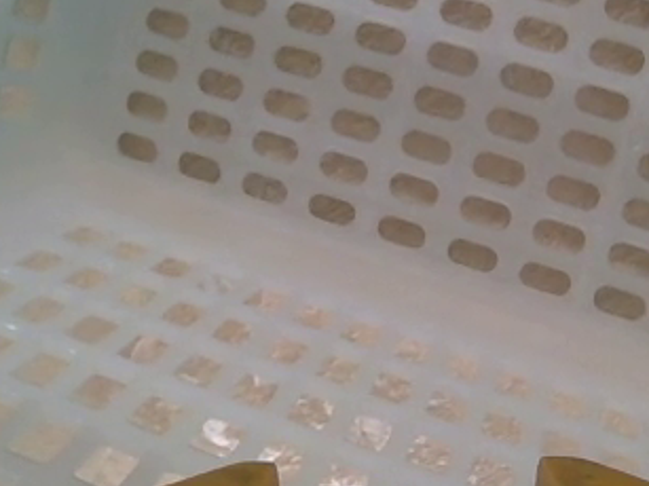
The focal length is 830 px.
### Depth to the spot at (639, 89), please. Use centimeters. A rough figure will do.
16cm

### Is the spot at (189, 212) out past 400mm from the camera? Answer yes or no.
no

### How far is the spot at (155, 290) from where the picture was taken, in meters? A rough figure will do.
0.18m

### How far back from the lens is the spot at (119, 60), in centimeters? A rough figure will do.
19cm

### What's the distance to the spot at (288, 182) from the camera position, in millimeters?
181mm

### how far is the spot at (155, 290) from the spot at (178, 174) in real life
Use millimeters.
28mm

